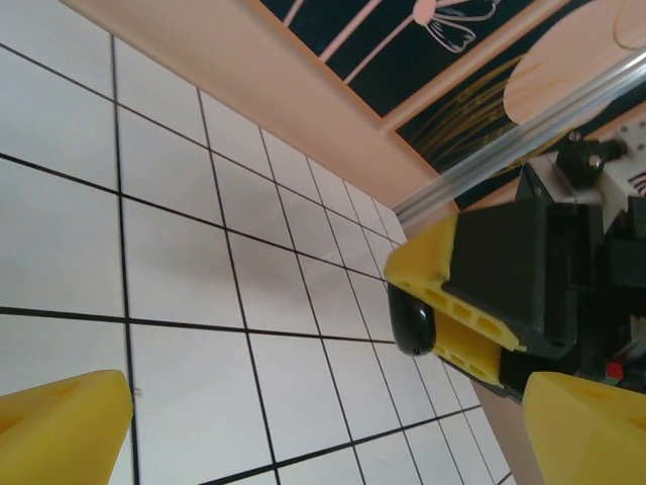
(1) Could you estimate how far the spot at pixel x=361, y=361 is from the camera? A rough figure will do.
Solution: 0.43 m
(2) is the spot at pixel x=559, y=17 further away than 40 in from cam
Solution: Nope
